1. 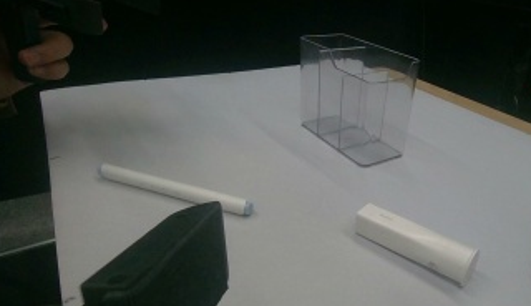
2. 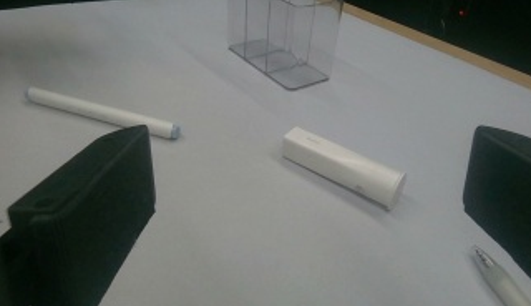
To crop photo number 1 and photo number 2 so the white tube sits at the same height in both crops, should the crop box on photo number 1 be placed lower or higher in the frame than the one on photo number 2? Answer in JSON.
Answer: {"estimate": "lower"}
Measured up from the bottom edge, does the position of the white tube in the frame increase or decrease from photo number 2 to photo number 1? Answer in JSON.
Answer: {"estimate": "decrease"}
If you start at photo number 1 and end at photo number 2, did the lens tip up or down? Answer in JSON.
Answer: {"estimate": "down"}
